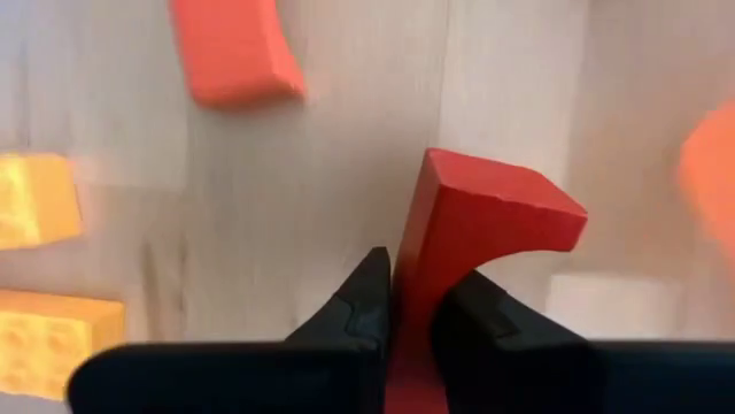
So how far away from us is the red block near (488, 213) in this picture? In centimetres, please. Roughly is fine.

7 cm.

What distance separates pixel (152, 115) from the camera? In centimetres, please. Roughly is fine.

14 cm.

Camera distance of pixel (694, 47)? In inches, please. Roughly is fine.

5 in.

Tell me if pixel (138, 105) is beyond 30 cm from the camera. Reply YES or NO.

NO.

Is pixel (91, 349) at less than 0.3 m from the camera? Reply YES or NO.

YES.

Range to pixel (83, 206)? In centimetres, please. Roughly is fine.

15 cm.

